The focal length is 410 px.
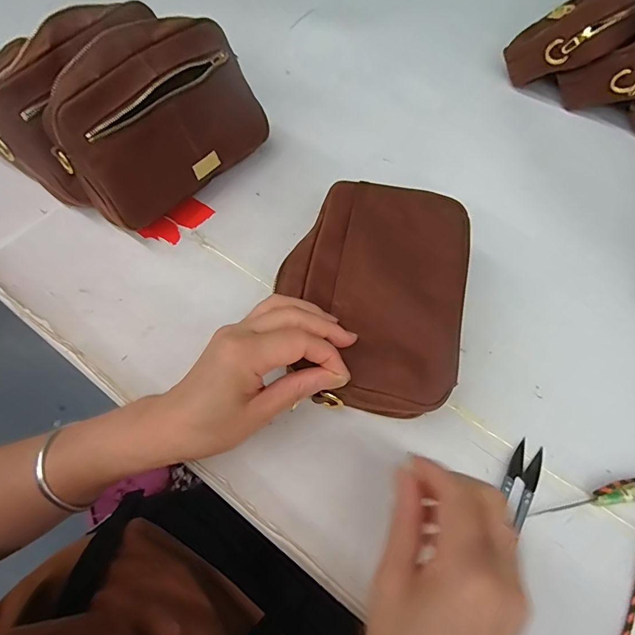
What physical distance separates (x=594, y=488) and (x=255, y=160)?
1.410ft

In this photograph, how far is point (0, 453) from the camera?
277 mm

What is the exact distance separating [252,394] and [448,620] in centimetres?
14.7

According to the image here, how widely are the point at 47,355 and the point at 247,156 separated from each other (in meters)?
1.426

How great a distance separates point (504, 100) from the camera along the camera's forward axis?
53.2cm

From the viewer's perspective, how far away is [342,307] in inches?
12.06

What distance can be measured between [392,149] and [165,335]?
0.326 meters

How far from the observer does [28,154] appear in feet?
1.195

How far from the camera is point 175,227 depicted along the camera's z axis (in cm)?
41.1

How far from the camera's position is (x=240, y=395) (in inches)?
9.57

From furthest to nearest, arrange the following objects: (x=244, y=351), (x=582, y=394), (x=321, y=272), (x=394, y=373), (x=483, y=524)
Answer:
1. (x=582, y=394)
2. (x=321, y=272)
3. (x=394, y=373)
4. (x=244, y=351)
5. (x=483, y=524)

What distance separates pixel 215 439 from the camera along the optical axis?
0.815 feet

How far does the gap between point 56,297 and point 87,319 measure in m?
0.044

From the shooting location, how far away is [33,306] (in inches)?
14.16

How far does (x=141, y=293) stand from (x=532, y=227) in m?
0.394

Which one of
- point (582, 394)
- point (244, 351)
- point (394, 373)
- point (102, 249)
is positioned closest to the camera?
point (244, 351)

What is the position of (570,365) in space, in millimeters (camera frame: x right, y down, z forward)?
(217, 41, 363)

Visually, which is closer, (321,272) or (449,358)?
(449,358)

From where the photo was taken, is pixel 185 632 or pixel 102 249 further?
pixel 102 249

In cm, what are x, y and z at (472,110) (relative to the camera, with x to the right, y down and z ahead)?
(19.3, -25.9, 51.8)

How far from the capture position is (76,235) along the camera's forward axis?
0.400 meters

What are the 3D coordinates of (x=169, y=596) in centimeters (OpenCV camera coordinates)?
(-12.6, 23.7, 34.7)

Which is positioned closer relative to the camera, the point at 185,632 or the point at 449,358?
the point at 449,358
